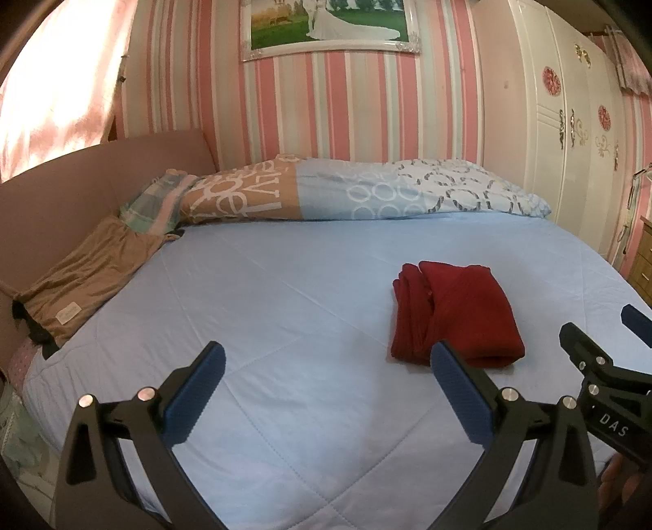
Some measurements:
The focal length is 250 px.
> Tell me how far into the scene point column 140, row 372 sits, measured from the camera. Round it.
Point column 140, row 372 sits about 34 cm away.
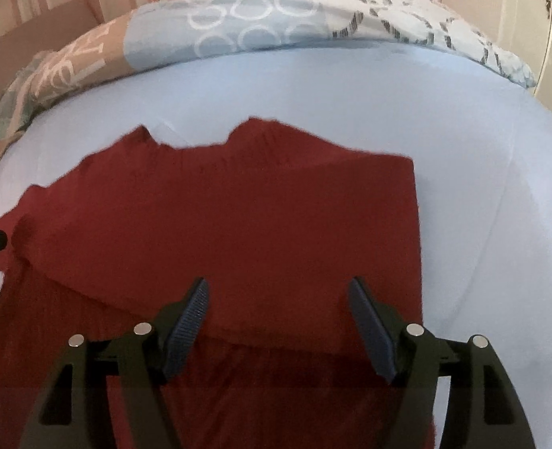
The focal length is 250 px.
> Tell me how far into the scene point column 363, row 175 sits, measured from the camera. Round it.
Point column 363, row 175 sits about 18 cm away.
